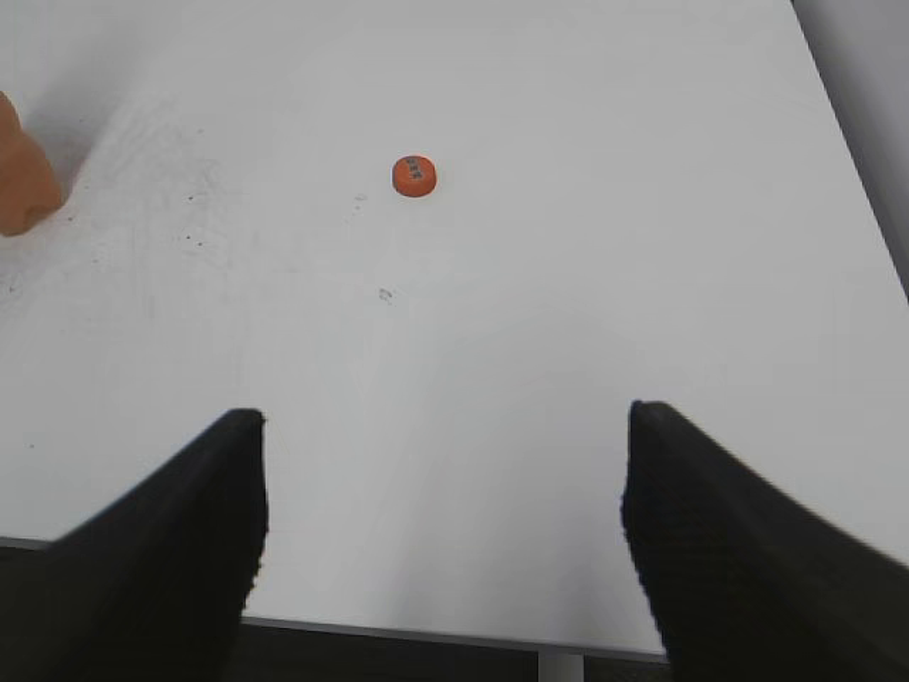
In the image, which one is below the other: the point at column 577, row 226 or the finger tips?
the finger tips
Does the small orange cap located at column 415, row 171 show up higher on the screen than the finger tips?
yes
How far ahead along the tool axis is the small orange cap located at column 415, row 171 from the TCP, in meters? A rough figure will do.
0.36
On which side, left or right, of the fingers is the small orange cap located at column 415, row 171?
left
